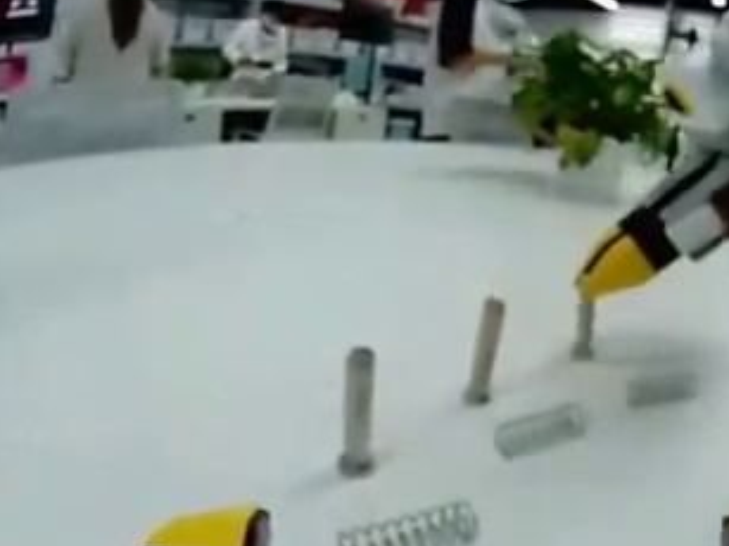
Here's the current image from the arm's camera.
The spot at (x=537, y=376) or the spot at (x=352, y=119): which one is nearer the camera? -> The spot at (x=537, y=376).
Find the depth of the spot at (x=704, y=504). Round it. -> 7 inches.
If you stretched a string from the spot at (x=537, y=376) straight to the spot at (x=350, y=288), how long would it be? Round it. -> 7 inches.
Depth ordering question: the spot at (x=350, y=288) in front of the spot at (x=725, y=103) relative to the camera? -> No.
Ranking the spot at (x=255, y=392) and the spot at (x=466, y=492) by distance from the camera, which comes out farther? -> The spot at (x=255, y=392).
